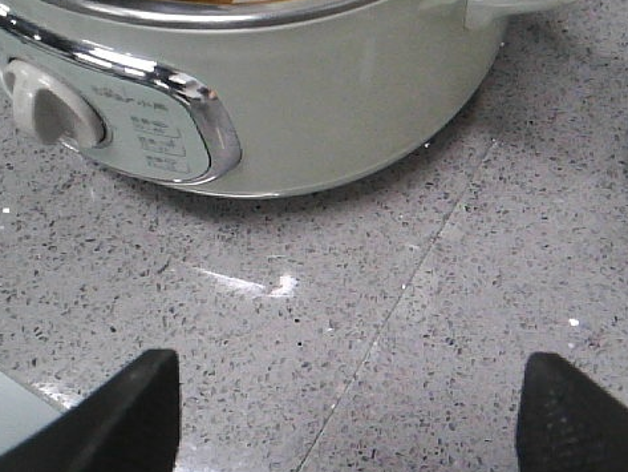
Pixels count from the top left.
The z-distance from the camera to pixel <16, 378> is 30 cm.
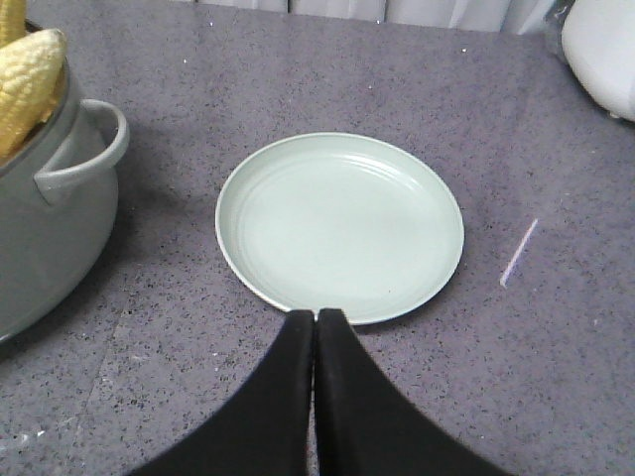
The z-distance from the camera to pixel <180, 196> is 44 cm.
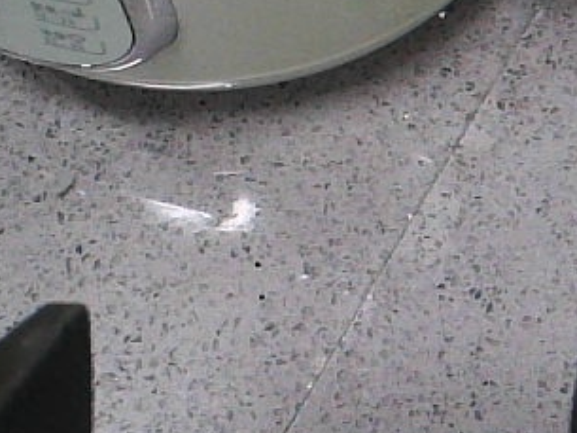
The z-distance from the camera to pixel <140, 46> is 26 cm.
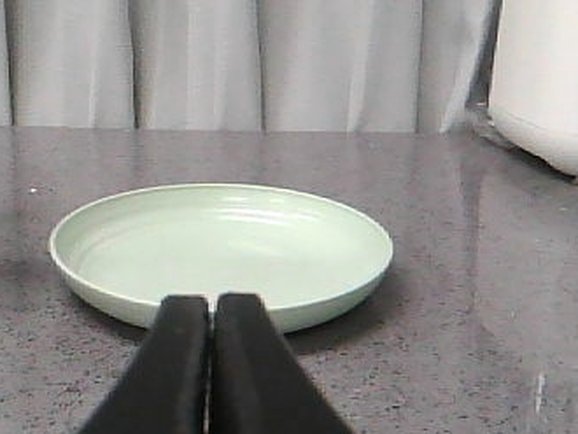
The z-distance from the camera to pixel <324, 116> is 89 cm.
